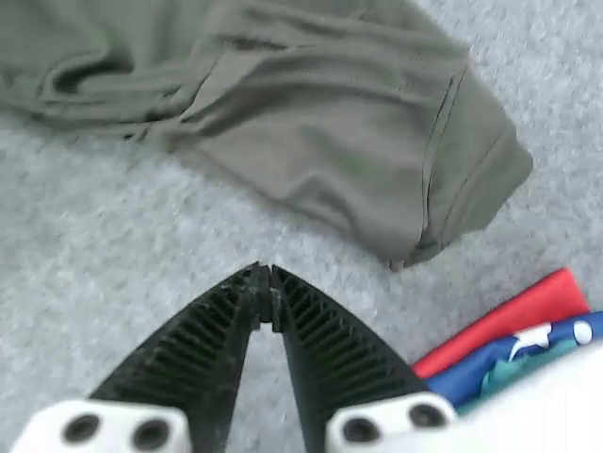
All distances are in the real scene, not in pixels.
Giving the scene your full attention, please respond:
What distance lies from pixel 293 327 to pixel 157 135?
14.4 centimetres

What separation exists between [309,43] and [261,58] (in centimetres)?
2.5

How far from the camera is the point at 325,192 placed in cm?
22.8

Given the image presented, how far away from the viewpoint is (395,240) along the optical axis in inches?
9.25

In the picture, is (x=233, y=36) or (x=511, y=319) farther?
(x=511, y=319)

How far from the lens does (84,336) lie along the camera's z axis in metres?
0.241

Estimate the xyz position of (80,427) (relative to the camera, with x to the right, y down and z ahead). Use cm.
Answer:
(-3.7, 3.6, 7.4)

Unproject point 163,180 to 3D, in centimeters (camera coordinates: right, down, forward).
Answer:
(-6.8, -2.0, 22.1)

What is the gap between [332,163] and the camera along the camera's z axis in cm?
22.5

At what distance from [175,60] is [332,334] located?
16.1 centimetres

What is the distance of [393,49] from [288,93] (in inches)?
2.22

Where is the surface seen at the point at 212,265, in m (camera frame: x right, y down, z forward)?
(-0.046, 0.025, 0.236)

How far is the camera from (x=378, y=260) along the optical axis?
24.5 cm

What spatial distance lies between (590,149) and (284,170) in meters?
0.169

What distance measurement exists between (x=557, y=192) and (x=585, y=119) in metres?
0.041

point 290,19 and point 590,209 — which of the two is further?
point 590,209

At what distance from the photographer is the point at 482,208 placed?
24.2cm

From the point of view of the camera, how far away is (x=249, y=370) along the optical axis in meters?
0.256

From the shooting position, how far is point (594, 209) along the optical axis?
24.6cm

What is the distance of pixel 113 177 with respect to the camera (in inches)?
8.57
